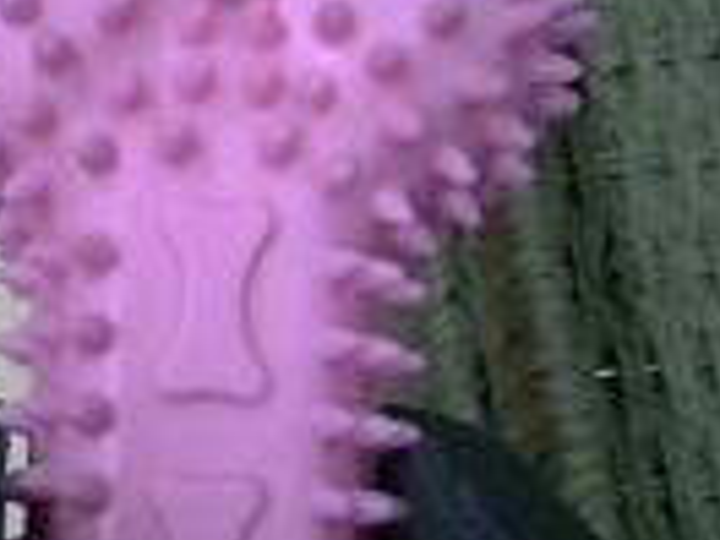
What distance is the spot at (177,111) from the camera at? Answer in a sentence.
The camera is separated from the spot at (177,111) by 0.075 m.
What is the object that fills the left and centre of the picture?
A pink spiky rubbery toy
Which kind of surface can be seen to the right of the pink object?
A greenish woven surface
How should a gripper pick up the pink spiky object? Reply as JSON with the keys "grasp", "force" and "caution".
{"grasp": "close around the straight shaft from both sides", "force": "gentle to moderate", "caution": "the nubs may bend or shift, so check the hold before lifting"}
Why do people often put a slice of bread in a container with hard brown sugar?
The sugar takes up moisture from the bread and becomes soft again.
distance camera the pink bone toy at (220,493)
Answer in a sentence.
The camera sees the pink bone toy at (220,493) at a depth of 0.071 m.
